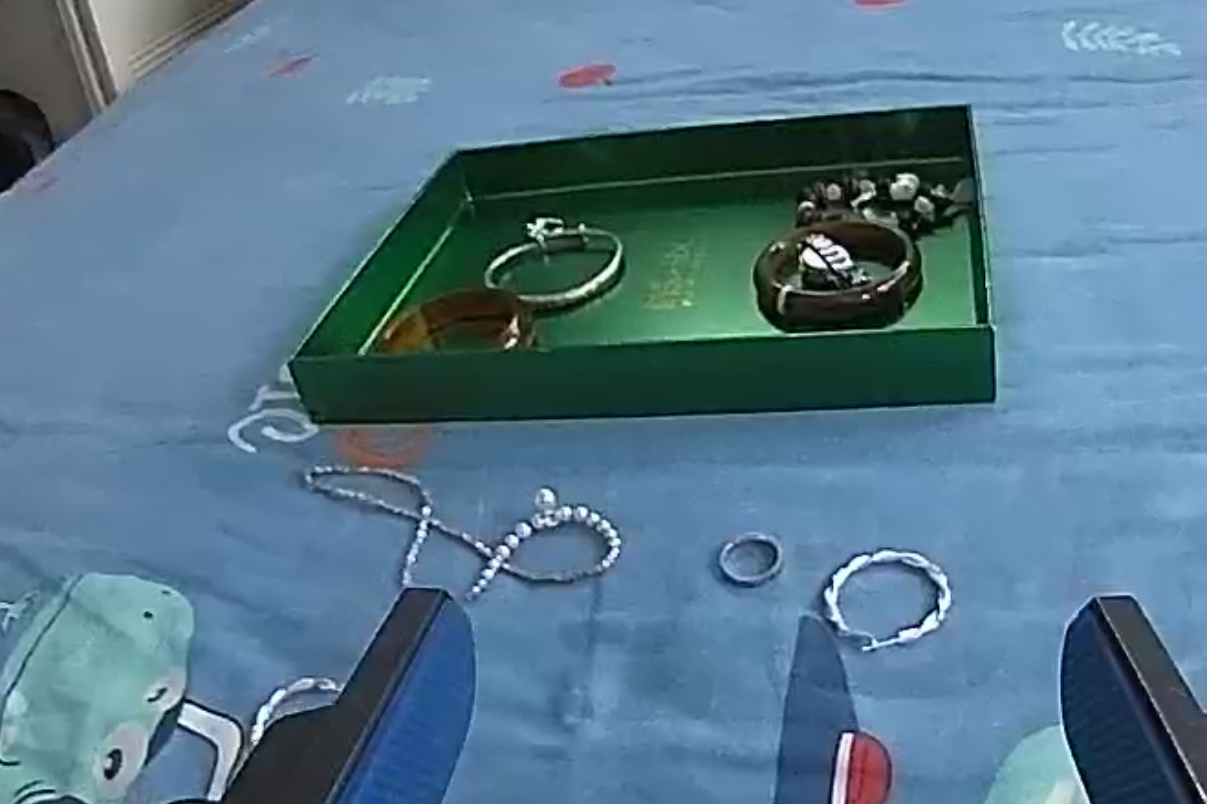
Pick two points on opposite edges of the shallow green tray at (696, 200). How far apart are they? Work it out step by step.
True span ≈ 30.8 cm
Opposite edges: (348, 282), (987, 253)
Span in pixels = √((987 - 348)² + (282 - 253)²) = 640 px
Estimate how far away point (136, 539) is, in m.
0.426
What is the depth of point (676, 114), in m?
0.725
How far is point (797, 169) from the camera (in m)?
0.615
